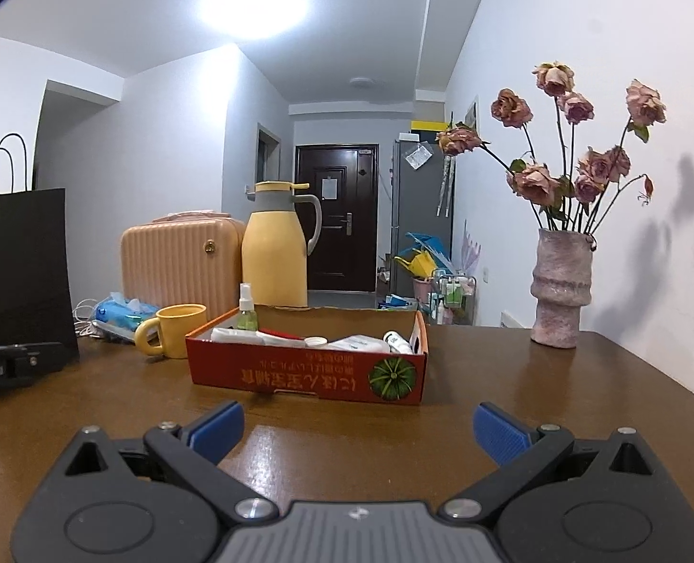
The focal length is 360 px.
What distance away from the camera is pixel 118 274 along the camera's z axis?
3.04 meters

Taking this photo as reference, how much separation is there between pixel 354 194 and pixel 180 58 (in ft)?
9.37

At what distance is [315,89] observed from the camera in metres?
4.00

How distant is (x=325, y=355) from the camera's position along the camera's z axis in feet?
1.38

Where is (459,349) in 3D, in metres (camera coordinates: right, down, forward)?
(0.208, 0.124, 0.625)

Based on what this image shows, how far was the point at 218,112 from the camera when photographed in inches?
107.59

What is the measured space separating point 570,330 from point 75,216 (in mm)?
4256

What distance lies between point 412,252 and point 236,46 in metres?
2.58

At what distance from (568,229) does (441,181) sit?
264.1 cm

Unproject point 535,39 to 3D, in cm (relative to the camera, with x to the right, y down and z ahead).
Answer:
(74.6, -102.6, 105.3)

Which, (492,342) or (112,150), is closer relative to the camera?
(492,342)

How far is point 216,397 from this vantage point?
0.43 metres

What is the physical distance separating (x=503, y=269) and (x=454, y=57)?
2216 millimetres

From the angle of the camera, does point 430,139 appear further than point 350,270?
No

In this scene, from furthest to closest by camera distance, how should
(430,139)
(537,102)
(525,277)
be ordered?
(430,139), (525,277), (537,102)

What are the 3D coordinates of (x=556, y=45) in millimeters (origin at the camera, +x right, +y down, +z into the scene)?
(724, -876, 890)

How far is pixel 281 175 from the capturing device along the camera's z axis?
439.6 cm

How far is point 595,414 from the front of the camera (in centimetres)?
36.3

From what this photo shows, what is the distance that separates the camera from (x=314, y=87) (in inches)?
155.13

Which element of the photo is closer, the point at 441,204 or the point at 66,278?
the point at 66,278

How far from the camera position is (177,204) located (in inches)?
113.41

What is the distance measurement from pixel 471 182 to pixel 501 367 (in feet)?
7.07

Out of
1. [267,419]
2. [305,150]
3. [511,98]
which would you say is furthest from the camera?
[305,150]
